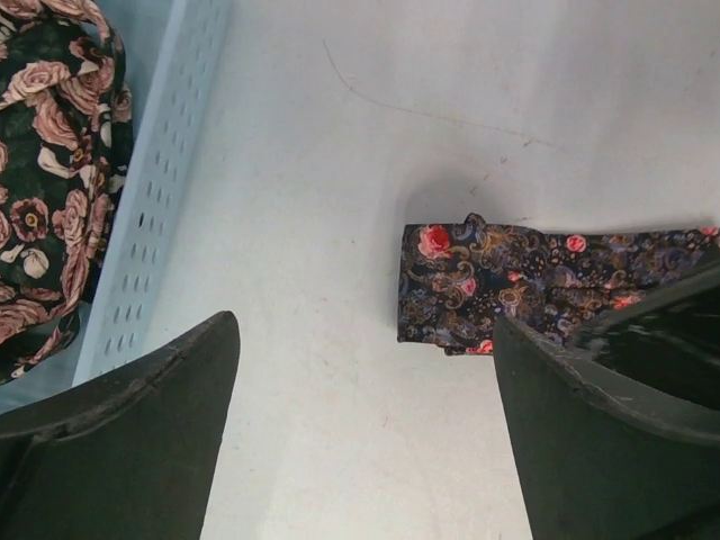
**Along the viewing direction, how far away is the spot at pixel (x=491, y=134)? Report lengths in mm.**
297 millimeters

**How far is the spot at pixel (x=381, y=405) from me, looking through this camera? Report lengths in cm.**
28.3 centimeters

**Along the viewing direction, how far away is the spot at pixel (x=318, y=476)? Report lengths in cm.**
27.8 centimeters

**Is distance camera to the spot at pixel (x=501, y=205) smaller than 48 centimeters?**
Yes

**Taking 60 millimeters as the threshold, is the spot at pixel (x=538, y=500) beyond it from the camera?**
Yes

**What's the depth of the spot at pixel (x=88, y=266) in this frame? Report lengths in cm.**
23.5 centimeters

